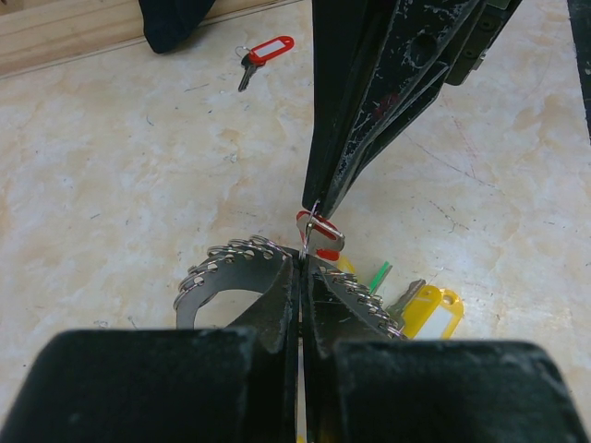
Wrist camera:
What's farther from the viewpoint: pixel [536, 294] or pixel [94, 234]?
=> Pixel [94, 234].
How far back from the lens is pixel [264, 50] (inches)? No need to be exact. Spell it out.
=> Fourteen inches.
Which one is closer up, pixel [440, 61] or pixel [287, 22]?
=> Pixel [440, 61].
Between pixel [426, 163] and pixel [264, 50], what's the distance (inches)? No need to be exact. Spell it out.
=> Eight inches.
Need depth of pixel [426, 163] from the camera. In inches, please. No need to be exact. Spell it out.
=> Eleven inches.
